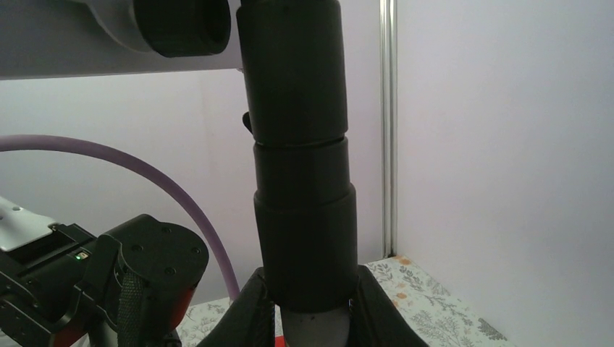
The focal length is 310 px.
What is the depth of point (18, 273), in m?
0.22
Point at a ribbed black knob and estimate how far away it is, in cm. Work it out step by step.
Location: (184, 25)
Edges: (139, 28), (230, 28)
Size in pixels = 230 - 139 = 91 px
Real size ≈ 2.0 cm
Distance = focal length × real size / size in pixels = 310 × 2.0 / 91 = 6.8 cm
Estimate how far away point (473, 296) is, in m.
0.62
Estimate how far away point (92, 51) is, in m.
0.07
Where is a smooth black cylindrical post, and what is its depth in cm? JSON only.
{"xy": [290, 36], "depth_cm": 6.4}
